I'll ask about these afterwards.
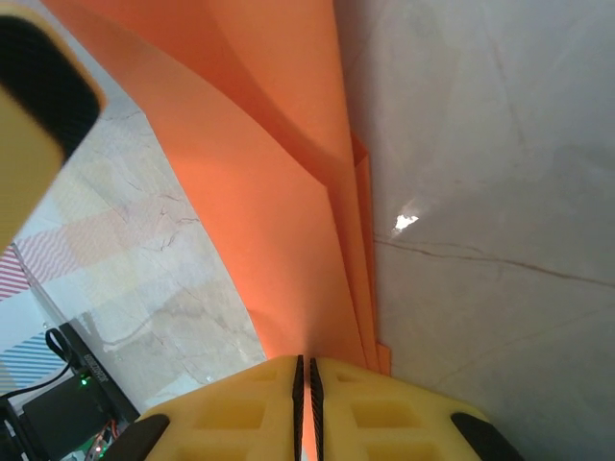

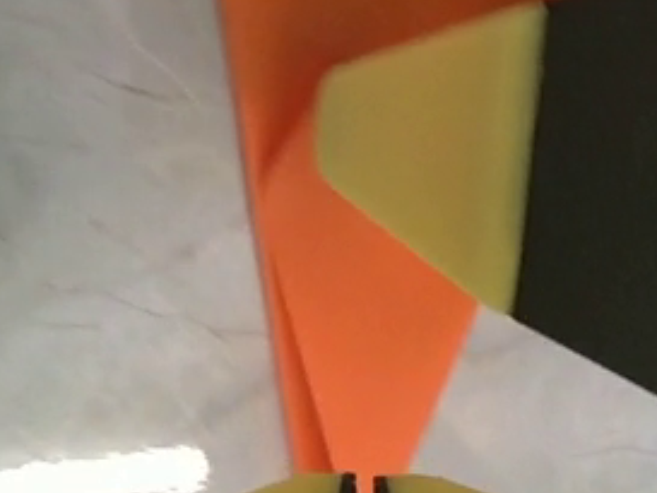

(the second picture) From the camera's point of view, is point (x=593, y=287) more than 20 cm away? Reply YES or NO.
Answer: NO
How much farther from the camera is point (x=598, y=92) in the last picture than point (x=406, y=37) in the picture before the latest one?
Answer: 5.0 cm
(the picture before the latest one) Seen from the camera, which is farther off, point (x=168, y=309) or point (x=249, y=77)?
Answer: point (x=168, y=309)
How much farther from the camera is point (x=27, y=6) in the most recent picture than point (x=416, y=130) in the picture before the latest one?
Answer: 6.2 cm
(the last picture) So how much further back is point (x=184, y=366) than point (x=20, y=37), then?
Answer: 2.7 cm
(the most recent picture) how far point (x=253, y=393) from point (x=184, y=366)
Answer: 1.4 cm
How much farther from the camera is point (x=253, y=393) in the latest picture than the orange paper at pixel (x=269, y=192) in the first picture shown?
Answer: 7.6 cm
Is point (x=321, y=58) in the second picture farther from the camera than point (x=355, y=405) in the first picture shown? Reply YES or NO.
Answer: YES
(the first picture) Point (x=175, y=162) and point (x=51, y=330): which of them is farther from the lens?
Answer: point (x=51, y=330)
